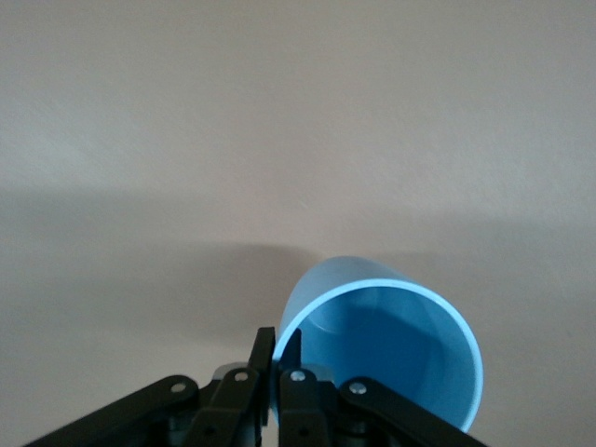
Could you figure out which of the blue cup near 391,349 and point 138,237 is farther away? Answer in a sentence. Looking at the blue cup near 391,349 and point 138,237, the one further back is point 138,237.
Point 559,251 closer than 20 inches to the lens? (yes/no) Yes.
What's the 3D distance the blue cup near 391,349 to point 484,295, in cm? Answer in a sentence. The actual distance between the blue cup near 391,349 and point 484,295 is close to 14.1 centimeters.
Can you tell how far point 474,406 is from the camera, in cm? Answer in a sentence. Looking through the camera, point 474,406 is about 13.3 centimeters away.
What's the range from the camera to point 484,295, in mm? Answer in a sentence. Point 484,295 appears at a camera distance of 295 millimeters.
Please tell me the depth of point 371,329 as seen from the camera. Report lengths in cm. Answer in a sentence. The camera is separated from point 371,329 by 22.4 centimeters.
